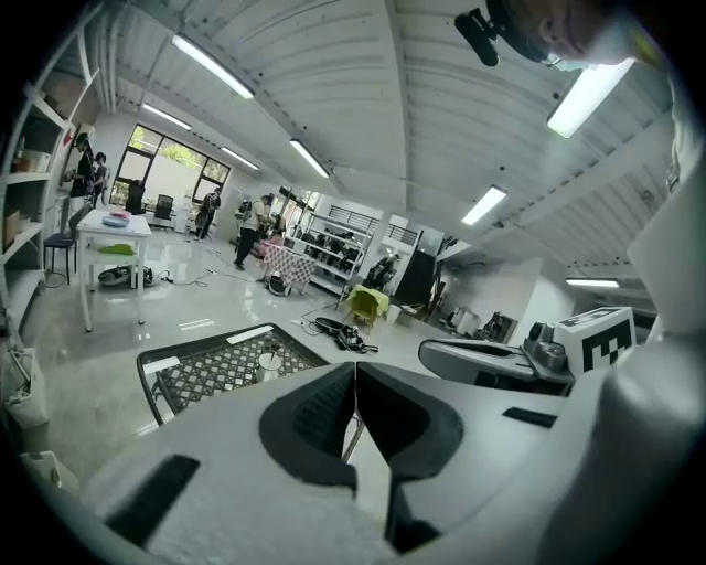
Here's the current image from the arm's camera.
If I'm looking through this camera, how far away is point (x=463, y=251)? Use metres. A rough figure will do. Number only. 4.45
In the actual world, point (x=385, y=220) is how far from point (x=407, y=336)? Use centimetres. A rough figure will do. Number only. 289
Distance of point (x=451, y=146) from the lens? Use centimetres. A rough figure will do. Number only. 154
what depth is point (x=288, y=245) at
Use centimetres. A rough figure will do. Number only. 313
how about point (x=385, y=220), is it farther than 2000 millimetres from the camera Yes.
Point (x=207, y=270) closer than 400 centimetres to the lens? Yes.
